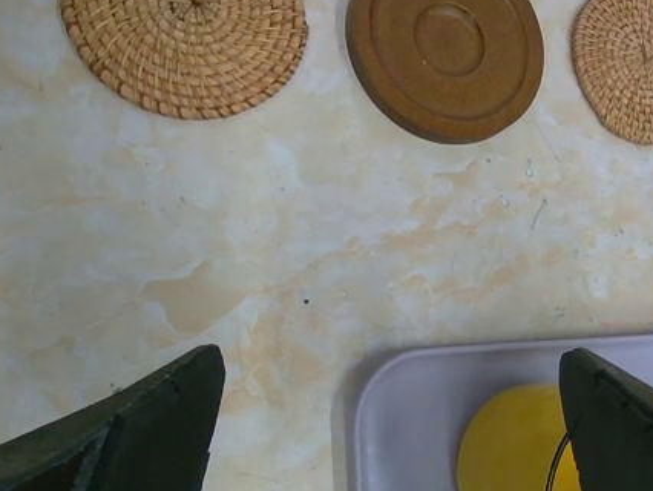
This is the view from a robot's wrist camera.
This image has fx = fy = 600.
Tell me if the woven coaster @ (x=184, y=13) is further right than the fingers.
no
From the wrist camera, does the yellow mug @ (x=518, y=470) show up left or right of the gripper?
right
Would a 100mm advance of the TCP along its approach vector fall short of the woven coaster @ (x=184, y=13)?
yes
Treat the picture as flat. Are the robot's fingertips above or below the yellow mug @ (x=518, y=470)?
above
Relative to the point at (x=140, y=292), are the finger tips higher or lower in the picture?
lower
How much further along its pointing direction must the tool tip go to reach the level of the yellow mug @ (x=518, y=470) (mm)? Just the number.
17
